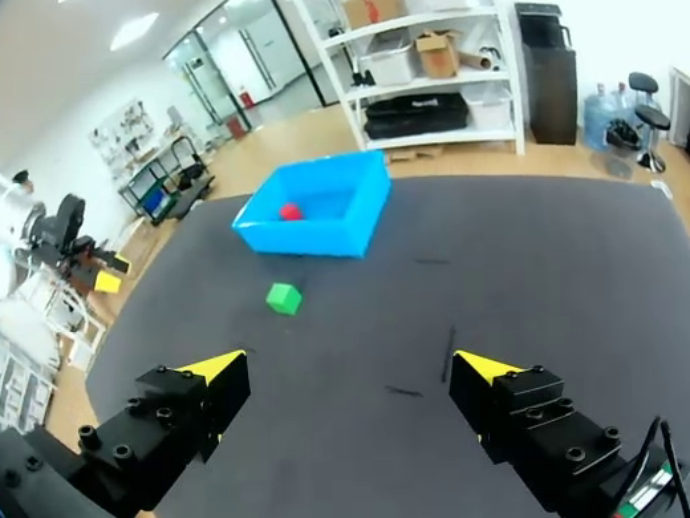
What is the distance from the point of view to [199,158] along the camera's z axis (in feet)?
11.185

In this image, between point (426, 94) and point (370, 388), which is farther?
point (426, 94)

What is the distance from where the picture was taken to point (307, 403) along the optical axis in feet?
0.920

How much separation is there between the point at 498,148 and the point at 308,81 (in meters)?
2.804

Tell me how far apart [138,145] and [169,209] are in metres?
1.670

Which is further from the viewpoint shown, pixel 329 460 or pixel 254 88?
pixel 254 88

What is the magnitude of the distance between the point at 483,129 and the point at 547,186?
1.462 m

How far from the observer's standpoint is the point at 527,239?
299 mm

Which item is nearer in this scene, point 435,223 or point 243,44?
point 435,223

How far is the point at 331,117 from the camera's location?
9.719ft

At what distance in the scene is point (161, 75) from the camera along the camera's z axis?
3369 mm

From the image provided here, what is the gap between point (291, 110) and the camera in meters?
3.605

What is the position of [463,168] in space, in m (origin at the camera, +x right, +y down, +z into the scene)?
(0.724, -0.562, 1.556)

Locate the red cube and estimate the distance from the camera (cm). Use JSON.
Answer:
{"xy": [291, 210], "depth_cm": 47.9}

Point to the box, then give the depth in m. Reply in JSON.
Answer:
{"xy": [309, 237], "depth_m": 0.389}

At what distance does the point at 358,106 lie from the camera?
1813 millimetres

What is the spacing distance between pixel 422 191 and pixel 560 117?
5.459 ft

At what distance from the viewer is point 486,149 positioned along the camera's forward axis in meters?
1.596

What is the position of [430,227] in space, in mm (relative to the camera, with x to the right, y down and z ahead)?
(118, -44, 377)
